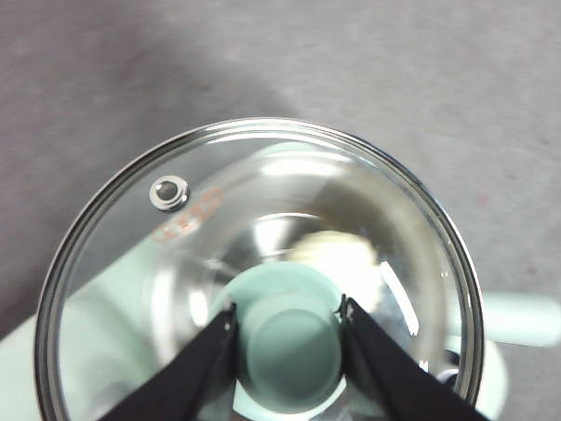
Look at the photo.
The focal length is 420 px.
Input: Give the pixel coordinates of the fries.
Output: I can't spot any fries.
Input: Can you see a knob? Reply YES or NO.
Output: YES.
